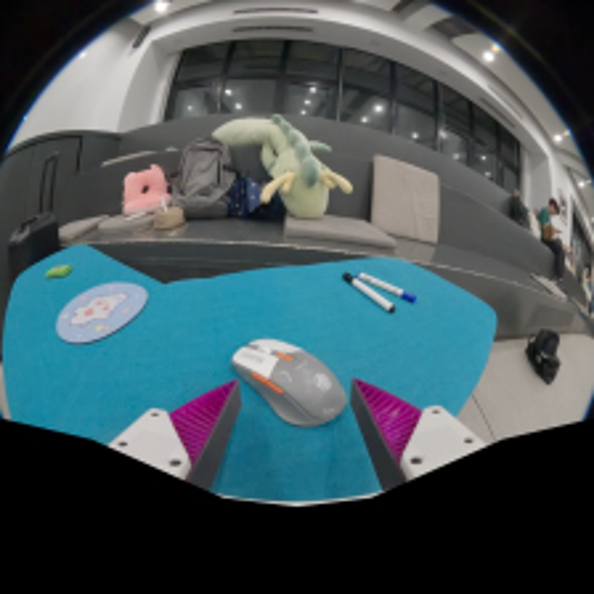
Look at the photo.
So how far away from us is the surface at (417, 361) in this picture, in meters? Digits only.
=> 0.283
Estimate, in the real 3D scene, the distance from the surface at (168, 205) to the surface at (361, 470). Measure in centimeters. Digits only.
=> 127.3
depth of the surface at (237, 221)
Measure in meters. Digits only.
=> 1.048
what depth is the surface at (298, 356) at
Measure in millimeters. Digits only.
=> 226
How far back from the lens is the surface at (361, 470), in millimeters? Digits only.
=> 148
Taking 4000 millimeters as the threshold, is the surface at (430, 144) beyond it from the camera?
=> No
